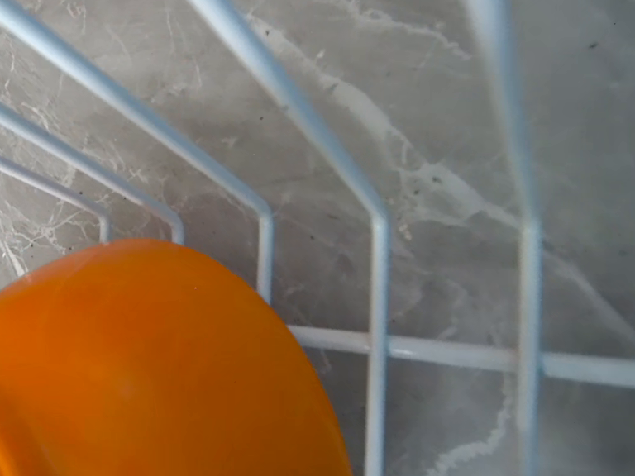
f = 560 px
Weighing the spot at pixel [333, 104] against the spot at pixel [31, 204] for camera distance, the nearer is the spot at pixel [333, 104].
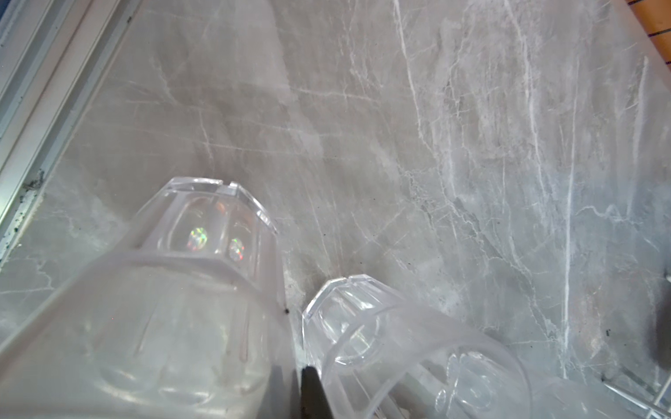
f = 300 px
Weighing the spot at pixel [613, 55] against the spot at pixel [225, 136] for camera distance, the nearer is the spot at pixel [225, 136].
